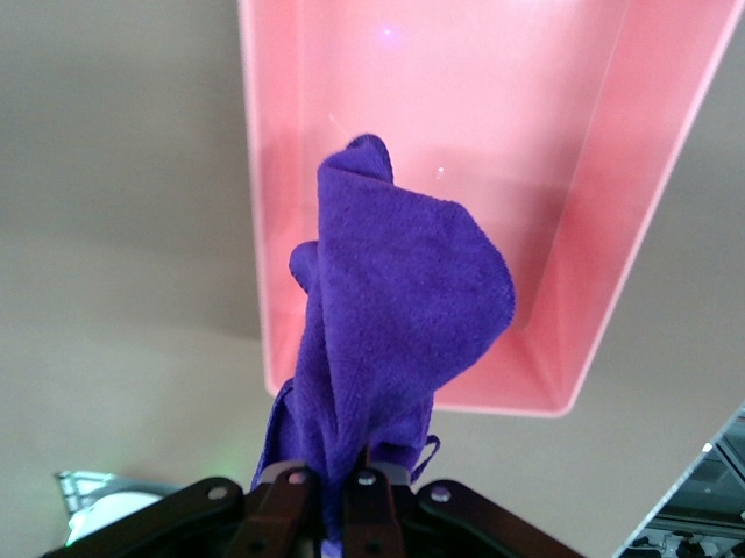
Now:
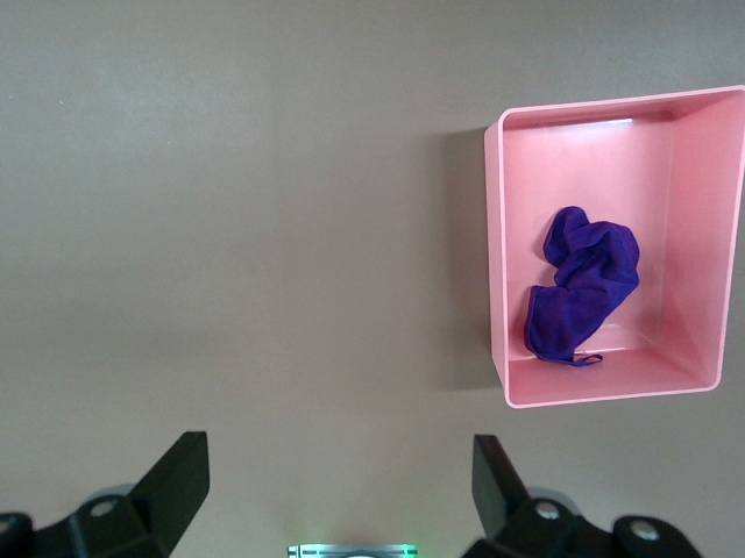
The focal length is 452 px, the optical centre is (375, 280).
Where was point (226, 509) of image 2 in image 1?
out of view
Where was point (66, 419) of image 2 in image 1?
out of view
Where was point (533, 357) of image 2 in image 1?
hidden
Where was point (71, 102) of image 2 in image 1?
out of view
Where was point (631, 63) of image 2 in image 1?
out of view
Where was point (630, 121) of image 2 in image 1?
out of view
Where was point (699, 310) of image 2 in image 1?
[577, 306]
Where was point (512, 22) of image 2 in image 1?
out of view
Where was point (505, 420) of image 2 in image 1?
hidden
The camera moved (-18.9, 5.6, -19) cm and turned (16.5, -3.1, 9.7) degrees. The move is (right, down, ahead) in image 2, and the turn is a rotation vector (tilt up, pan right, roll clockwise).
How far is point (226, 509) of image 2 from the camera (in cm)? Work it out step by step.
In image 1: out of view, so can't triangulate
Depth ≈ 66.7 cm
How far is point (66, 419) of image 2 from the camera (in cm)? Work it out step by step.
In image 1: out of view, so can't triangulate
Depth ≈ 62.8 cm
